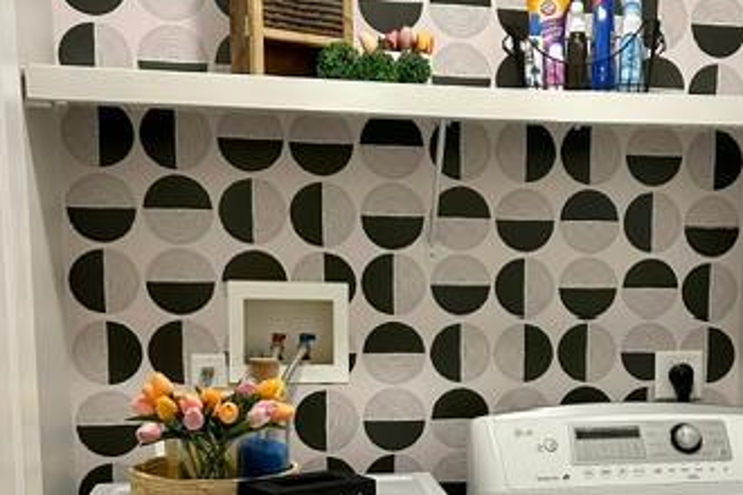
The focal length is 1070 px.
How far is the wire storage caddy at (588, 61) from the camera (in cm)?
215.8
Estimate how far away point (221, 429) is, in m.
1.866
